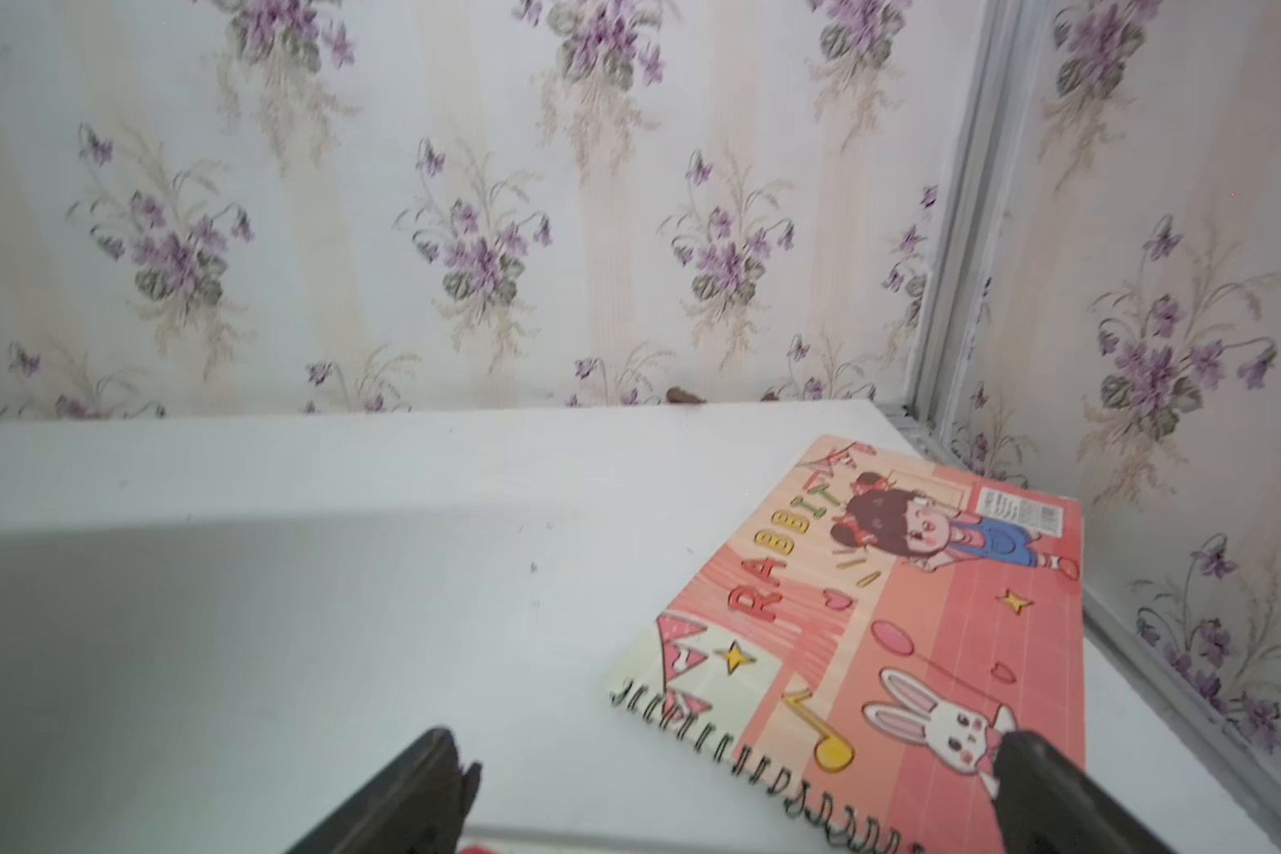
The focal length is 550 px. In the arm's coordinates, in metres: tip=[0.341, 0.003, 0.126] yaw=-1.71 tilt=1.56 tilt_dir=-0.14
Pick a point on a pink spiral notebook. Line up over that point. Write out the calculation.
Pink spiral notebook: pixel (908, 636)
Spot straight below the gripper: below the image
Gap right in the image ≈ 0.098 m
Gap up in the image ≈ 0.146 m
Image right, in the arm's axes = (cos(yaw), sin(yaw)) = (cos(-1.71), sin(-1.71)) = (-0.139, -0.990)
Image up, in the arm's axes = (-sin(yaw), cos(yaw)) = (0.990, -0.139)
Move = gap right × image right + gap up × image up = 0.098 × (-0.139, -0.990) + 0.146 × (0.990, -0.139) = (0.131, -0.117) m
New position = tip + move = (0.341, 0.003) + (0.131, -0.117) = (0.472, -0.114) m
Length of the move = √(0.131² + (-0.117)²) = 0.176 m
Lined up to begin with (within 0.02 m)? 0.176 ≥ 0.02, so no
